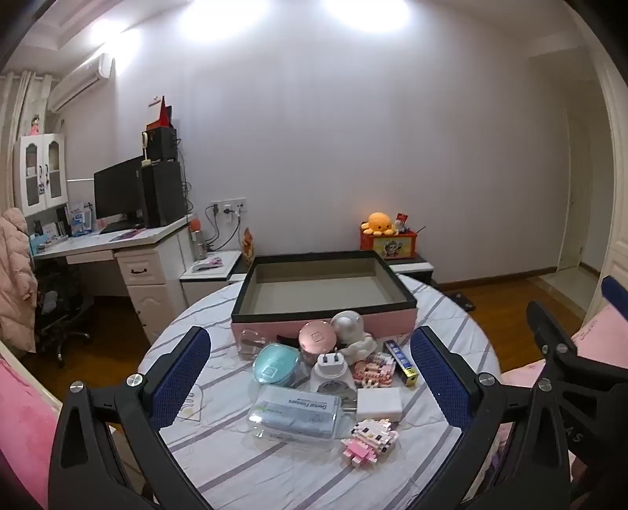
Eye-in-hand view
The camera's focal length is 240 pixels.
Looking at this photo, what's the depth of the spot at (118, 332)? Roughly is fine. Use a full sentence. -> The spot at (118, 332) sits 1.3 m from the camera.
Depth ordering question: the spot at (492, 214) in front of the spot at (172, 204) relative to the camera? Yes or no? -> no
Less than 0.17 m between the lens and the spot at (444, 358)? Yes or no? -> yes
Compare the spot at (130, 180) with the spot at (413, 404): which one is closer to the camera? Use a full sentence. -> Between the spot at (413, 404) and the spot at (130, 180), the nearer to the camera turns out to be the spot at (413, 404).
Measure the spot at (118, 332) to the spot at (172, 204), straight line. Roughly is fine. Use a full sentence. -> The estimated distance from the spot at (172, 204) to the spot at (118, 332) is 1.1 m.
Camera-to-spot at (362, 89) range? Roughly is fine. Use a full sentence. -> The distance between the lens and the spot at (362, 89) is 1.3 m.
